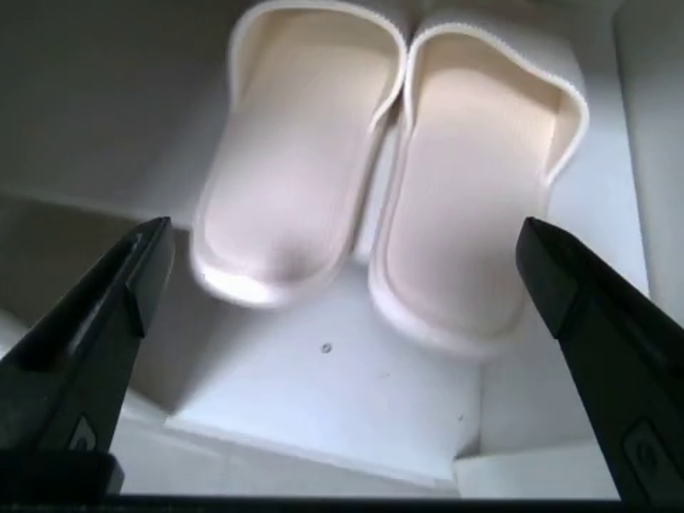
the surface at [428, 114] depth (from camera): 24 cm.
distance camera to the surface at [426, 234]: 21 cm.
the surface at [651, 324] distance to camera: 9 cm.
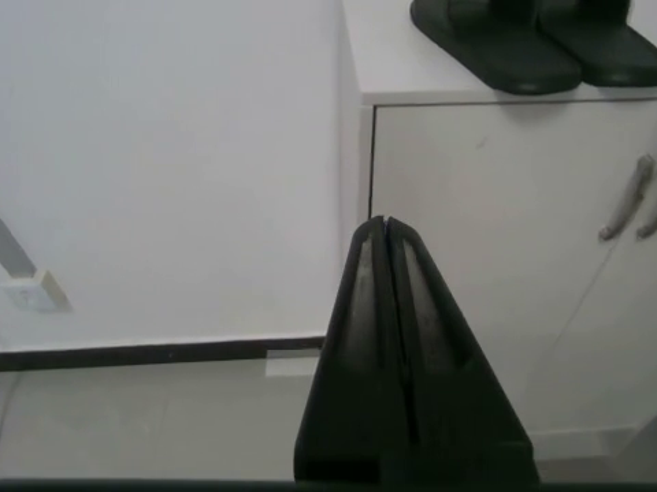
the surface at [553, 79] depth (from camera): 32 cm.
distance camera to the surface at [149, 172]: 74 cm.
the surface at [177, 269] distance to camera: 89 cm.
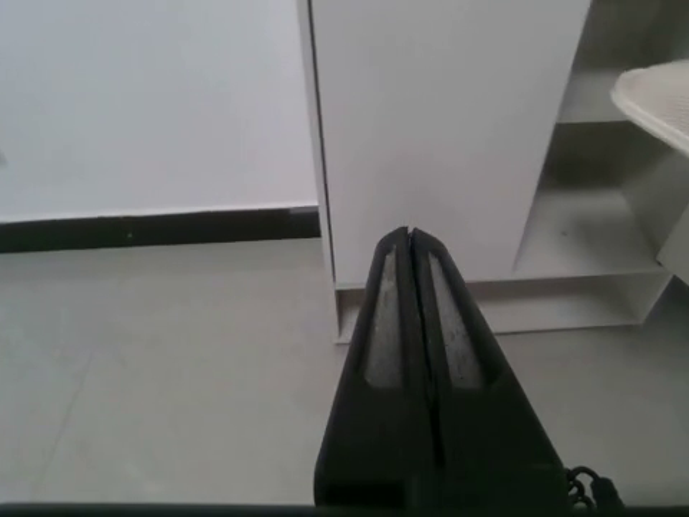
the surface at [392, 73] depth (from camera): 49 cm.
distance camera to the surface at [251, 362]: 80 cm.
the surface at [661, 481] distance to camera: 63 cm.
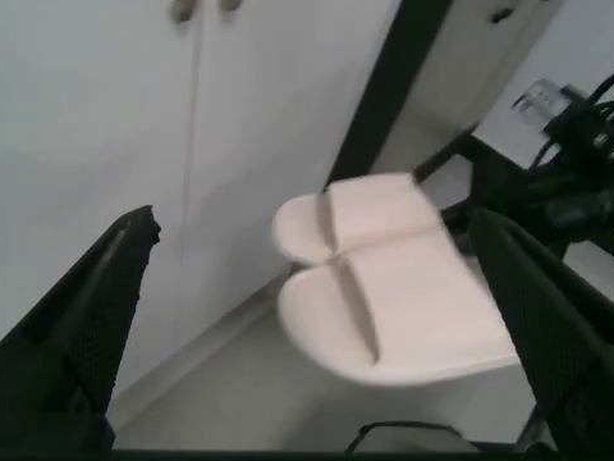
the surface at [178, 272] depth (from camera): 46 cm.
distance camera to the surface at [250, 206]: 52 cm.
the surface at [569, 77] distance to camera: 141 cm.
